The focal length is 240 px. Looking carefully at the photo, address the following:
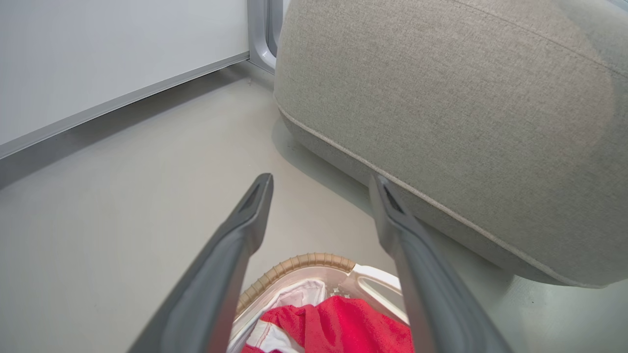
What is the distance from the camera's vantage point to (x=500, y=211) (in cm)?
28.1

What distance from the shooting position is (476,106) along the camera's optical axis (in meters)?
0.24

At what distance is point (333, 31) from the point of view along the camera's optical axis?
281 millimetres

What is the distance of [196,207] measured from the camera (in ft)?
1.26

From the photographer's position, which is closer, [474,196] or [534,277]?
[474,196]

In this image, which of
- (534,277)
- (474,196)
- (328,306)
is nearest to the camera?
(328,306)

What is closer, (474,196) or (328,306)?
(328,306)

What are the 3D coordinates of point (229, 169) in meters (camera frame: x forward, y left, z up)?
(0.446, 0.159, -0.002)

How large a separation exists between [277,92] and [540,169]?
1.168 ft

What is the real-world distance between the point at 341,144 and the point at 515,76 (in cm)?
21.5

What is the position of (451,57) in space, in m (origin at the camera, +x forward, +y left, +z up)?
(0.234, -0.137, 0.110)

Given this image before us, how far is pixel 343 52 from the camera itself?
11.15 inches

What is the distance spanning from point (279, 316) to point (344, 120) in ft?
0.81

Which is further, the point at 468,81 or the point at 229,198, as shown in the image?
the point at 229,198

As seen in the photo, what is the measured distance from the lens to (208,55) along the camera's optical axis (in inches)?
20.41

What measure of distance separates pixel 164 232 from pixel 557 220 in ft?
1.65

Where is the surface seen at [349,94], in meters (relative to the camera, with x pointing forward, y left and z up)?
(0.308, -0.045, 0.095)

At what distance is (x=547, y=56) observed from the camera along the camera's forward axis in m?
0.21

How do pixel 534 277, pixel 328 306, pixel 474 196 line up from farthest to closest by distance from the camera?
pixel 534 277 → pixel 474 196 → pixel 328 306

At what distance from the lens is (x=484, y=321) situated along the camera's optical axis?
0.05 m

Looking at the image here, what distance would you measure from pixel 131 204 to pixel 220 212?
0.14m

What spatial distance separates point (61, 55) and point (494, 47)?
541 millimetres

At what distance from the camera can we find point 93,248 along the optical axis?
315mm
